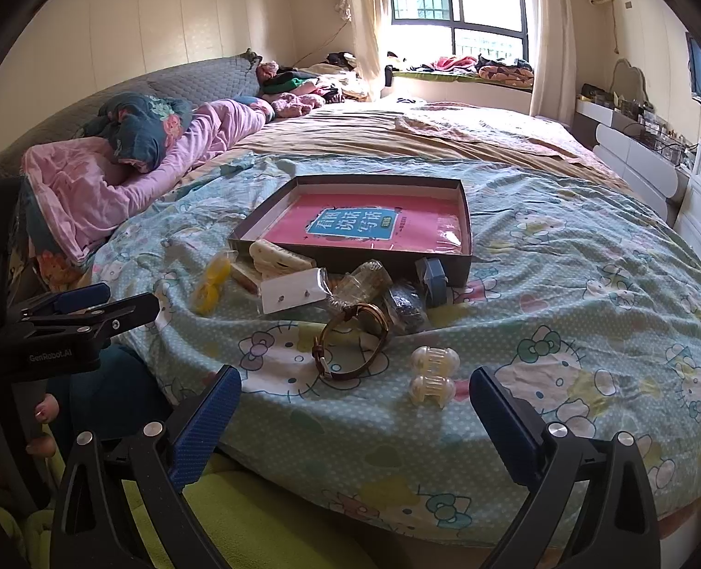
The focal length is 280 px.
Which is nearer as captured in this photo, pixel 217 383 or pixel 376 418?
pixel 217 383

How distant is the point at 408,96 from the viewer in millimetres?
2385

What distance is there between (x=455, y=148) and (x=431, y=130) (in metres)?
0.21

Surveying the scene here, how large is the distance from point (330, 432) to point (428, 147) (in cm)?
75.1

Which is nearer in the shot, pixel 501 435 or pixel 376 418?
pixel 501 435

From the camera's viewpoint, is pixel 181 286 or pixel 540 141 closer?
pixel 181 286

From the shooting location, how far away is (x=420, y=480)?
0.546ft

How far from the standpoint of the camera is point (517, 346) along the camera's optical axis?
22.1 cm

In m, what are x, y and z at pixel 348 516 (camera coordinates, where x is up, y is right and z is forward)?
(-0.212, -0.003, 0.194)

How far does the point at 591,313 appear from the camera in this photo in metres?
0.22

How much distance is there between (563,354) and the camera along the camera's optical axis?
8.10 inches

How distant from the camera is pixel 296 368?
0.761 ft

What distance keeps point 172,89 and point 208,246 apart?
5.407 feet

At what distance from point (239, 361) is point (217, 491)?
0.13 meters

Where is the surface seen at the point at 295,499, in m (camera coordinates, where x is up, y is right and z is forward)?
(-0.199, -0.053, 0.204)

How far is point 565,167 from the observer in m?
0.58

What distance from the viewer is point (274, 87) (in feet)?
6.01

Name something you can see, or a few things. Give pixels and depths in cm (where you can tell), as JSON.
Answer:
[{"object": "shallow dark box", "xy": [466, 233]}, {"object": "round bed", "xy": [565, 283], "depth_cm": 27.2}, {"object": "brown-strap watch", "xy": [353, 336], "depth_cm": 24.8}]
